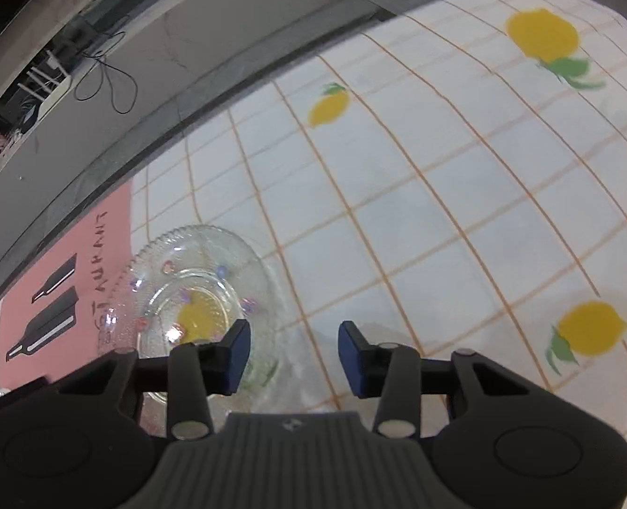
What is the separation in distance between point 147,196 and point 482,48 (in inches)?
12.76

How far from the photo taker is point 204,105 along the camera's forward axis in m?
1.066

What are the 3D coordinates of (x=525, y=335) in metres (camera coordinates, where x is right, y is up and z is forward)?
(0.107, -0.041, 0.151)

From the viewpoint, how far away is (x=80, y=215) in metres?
1.111

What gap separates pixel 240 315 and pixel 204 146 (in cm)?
16.5

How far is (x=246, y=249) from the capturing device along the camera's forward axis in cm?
23.0

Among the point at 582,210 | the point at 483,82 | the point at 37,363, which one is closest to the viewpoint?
the point at 582,210

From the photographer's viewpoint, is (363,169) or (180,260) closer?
(363,169)

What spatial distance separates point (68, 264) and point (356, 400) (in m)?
0.319

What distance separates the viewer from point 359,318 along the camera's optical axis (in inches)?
7.35

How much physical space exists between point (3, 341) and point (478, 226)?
20.91 inches

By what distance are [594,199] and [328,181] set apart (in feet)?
0.571

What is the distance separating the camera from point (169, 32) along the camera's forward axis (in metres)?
0.961

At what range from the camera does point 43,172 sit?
1.127 meters

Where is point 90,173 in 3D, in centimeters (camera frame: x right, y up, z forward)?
(-91.3, 33.2, 120.7)

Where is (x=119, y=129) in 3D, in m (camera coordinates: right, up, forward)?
(-0.752, 0.488, 1.162)

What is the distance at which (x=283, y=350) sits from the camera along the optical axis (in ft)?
0.637

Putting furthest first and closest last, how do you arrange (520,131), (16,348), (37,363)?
(16,348)
(37,363)
(520,131)

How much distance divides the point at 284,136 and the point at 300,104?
0.036 meters

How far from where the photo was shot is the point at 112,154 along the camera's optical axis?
1.189 meters

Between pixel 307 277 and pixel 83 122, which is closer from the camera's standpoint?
pixel 307 277

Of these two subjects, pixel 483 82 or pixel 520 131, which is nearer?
pixel 520 131

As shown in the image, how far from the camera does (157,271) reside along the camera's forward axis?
0.825 ft
